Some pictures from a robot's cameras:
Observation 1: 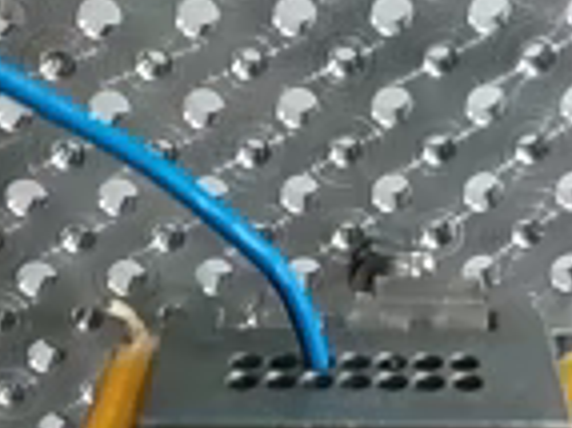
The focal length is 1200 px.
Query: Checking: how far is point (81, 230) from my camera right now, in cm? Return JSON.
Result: {"answer_cm": 26.9}
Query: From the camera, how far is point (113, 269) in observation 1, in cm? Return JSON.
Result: {"answer_cm": 27.1}
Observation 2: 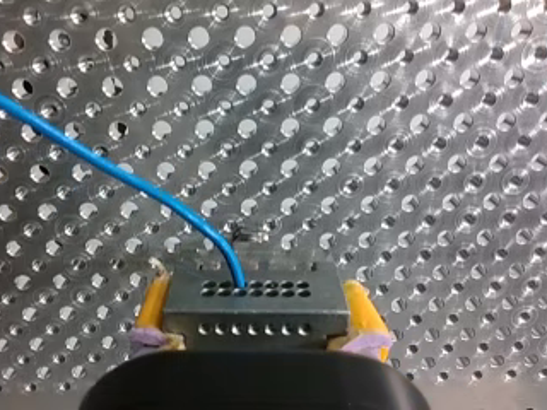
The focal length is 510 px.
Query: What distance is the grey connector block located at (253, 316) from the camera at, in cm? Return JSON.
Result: {"answer_cm": 12.2}
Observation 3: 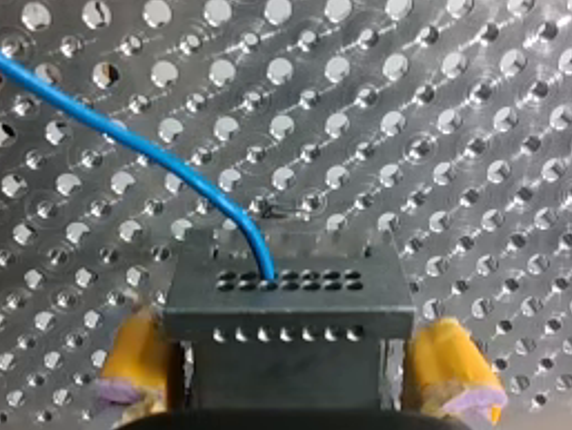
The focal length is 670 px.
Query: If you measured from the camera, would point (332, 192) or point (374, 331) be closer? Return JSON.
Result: {"answer": "point (374, 331)"}
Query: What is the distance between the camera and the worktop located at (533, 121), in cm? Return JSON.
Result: {"answer_cm": 24.1}
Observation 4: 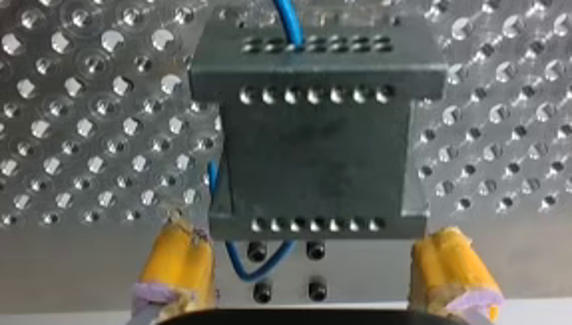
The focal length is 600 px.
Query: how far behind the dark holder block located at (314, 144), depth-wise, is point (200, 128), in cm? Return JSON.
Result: {"answer_cm": 14.0}
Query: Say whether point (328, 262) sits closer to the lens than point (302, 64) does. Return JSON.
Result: {"answer": false}
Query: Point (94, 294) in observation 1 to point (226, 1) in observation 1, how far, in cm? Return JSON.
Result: {"answer_cm": 7.4}
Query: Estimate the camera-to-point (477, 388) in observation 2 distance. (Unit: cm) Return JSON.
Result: {"answer_cm": 30.6}
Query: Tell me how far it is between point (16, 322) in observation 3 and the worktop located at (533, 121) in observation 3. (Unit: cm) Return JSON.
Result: {"answer_cm": 21.5}
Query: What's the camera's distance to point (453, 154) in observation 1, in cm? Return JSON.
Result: {"answer_cm": 25.6}
